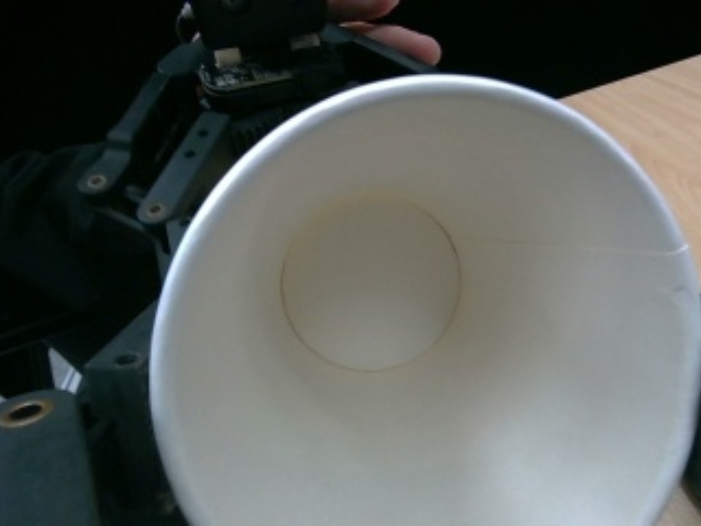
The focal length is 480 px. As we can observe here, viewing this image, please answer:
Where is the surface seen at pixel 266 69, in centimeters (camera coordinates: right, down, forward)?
(-2.8, -6.5, 16.2)

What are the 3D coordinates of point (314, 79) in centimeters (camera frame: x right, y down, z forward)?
(-1.2, -6.2, 16.3)

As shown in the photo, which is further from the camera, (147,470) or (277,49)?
(277,49)

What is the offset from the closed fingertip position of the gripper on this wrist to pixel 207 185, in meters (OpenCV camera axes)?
(-0.057, -0.031, 0.029)

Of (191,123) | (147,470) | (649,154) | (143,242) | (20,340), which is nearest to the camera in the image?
(147,470)

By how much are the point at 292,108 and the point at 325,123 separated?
0.363 ft

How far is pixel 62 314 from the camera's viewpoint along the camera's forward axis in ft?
1.29

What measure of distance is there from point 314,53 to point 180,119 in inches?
2.00

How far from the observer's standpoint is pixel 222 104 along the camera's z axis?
0.522 feet

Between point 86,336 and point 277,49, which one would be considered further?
point 86,336

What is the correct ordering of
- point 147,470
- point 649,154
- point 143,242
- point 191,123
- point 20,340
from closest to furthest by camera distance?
point 147,470, point 143,242, point 191,123, point 649,154, point 20,340

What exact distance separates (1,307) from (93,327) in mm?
66

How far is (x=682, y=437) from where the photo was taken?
0.07 metres

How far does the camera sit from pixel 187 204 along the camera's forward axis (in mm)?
133

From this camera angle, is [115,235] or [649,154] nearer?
[115,235]

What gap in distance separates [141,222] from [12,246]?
287 mm

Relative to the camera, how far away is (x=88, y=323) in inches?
16.23

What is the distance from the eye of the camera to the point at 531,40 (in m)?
1.06

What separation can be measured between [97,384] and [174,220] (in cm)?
7.3

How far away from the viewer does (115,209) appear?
5.32 inches

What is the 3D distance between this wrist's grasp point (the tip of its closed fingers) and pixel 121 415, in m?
0.07

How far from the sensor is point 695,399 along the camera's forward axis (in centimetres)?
6.6

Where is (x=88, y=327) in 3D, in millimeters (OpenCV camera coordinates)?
(-224, 56, 421)

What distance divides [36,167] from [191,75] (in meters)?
0.27

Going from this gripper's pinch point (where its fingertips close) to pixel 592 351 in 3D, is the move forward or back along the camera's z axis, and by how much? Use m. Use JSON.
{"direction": "back", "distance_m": 0.033}

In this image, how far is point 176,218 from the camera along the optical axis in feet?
0.42

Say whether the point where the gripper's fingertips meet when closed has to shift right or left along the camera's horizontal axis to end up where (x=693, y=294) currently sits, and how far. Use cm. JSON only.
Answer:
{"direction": "right", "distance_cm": 3.4}
